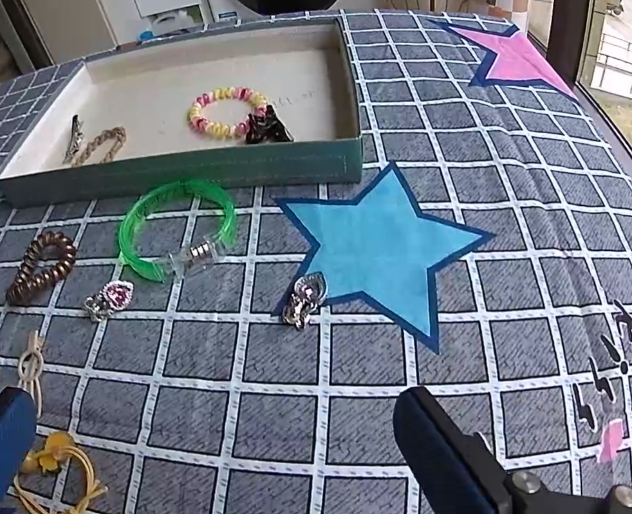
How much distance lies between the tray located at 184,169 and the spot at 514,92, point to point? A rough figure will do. 30cm.
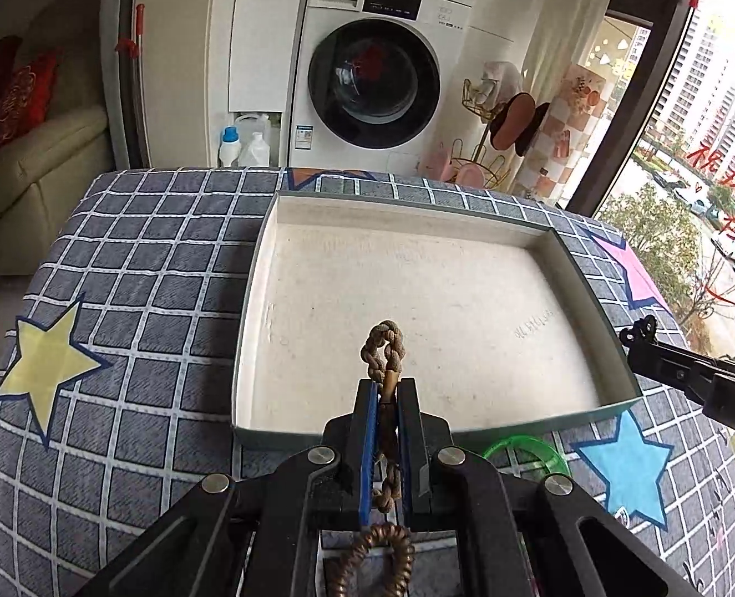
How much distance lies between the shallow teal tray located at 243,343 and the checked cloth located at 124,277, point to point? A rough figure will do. 15cm.
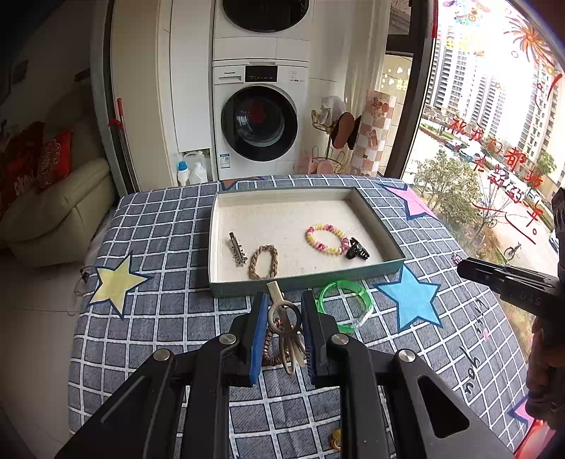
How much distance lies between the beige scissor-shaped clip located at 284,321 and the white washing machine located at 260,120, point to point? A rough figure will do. 130cm.
